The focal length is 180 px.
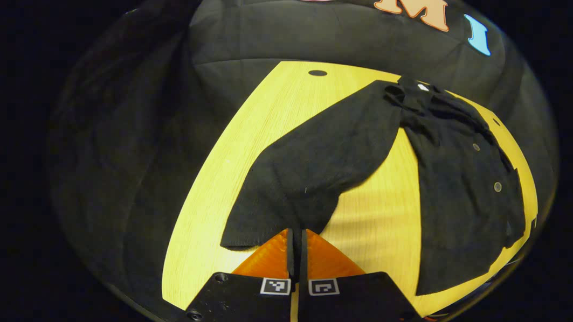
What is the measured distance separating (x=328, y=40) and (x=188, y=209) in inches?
28.74

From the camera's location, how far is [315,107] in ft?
0.967

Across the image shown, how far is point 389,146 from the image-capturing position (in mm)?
213

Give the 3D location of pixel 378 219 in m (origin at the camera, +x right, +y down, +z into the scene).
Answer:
(0.097, 0.072, 0.153)

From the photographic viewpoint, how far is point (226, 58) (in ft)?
1.988

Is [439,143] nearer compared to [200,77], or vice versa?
[439,143]

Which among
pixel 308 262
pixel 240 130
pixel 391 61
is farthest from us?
pixel 391 61

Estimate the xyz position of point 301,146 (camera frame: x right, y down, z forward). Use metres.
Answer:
(0.018, -0.021, 0.212)

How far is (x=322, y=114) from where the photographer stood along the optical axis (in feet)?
0.842

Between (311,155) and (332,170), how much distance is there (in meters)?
0.033

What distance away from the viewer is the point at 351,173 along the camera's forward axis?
184 mm

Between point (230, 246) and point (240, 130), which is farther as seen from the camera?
point (240, 130)

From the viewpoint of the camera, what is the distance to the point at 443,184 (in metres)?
0.158

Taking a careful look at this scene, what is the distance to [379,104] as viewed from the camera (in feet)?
0.906

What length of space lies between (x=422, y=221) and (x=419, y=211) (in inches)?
0.60

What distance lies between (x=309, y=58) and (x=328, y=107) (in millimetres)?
478

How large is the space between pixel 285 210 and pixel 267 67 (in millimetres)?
705

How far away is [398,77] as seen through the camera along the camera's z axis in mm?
433

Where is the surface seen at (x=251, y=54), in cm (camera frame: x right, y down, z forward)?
(-16.2, -51.9, 59.3)

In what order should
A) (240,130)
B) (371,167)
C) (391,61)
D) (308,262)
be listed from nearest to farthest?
1. (308,262)
2. (371,167)
3. (240,130)
4. (391,61)

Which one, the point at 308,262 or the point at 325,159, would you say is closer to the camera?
the point at 308,262

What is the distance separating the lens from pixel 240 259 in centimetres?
13.3

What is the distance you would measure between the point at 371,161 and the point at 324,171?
67mm
